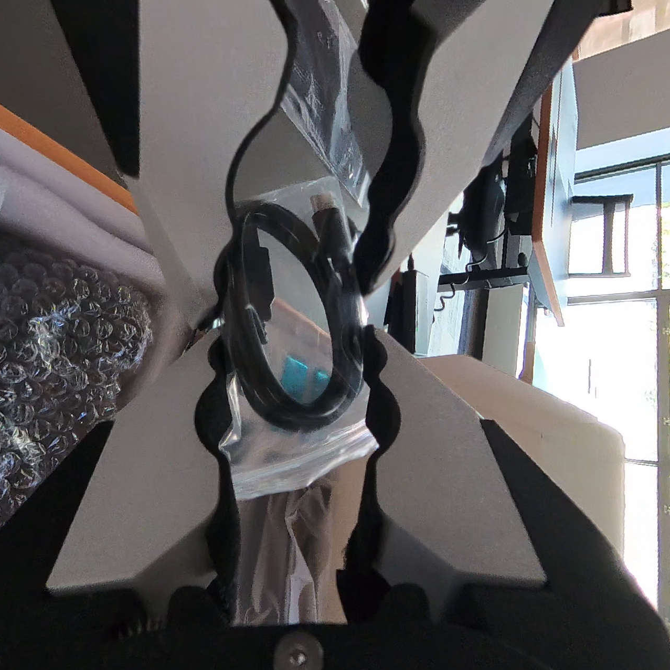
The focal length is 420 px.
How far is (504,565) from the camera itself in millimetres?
64

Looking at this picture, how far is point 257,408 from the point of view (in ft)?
0.40

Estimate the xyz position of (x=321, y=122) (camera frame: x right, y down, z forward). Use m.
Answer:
(-0.019, -0.228, 0.478)

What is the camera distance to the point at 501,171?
2.27 meters

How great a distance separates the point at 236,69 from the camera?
0.247 feet

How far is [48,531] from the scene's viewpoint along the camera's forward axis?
0.208ft

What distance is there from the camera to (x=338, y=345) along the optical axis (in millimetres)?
135

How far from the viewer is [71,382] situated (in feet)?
0.60

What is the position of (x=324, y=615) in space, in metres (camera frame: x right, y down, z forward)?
(-0.010, 0.218, 0.311)

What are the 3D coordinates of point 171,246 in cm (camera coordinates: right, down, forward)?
(-3.9, -2.0, 10.0)

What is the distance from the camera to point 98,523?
6.6cm

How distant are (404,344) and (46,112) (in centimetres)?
51.3

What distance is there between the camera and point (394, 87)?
10.2 cm
